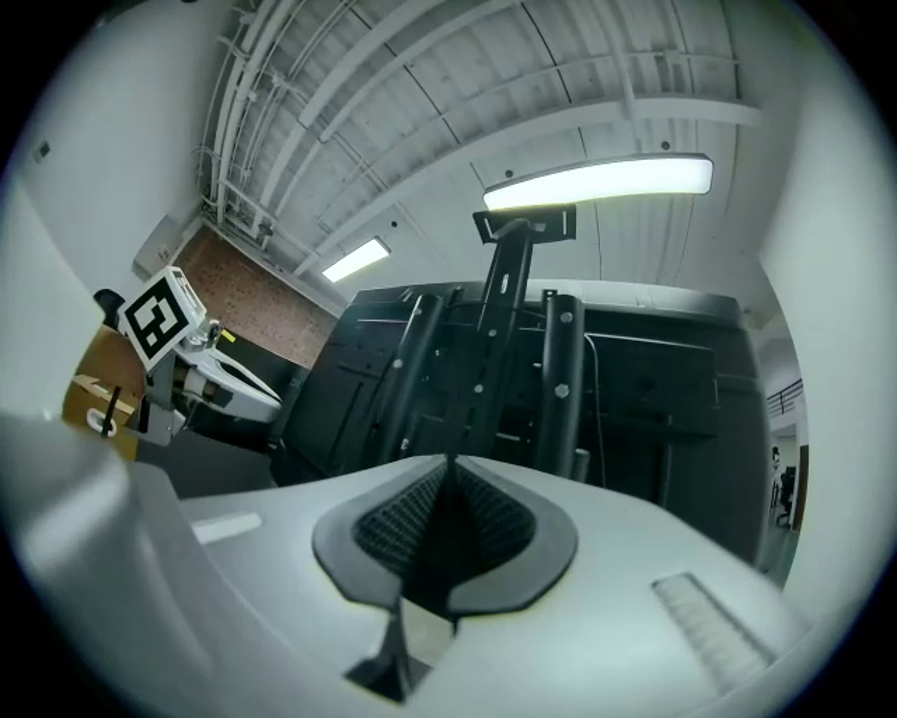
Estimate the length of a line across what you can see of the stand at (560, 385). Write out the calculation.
Actual size ≈ 4.3 cm
Endpoints: (541, 384), (582, 387)
Apparent size = √((582 − 541)² + (387 − 384)²) = 41 px
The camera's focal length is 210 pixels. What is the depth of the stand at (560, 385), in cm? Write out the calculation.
Distance = focal length × actual size / apparent size = 210 × 4.3 / 41 = 22.0 cm
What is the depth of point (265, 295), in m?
2.470
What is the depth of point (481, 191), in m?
1.304
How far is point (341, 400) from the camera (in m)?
0.483
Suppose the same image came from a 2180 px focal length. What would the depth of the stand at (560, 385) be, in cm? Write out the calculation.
Distance = focal length × actual size / apparent size = 2180 × 4.3 / 41 = 228.6 cm
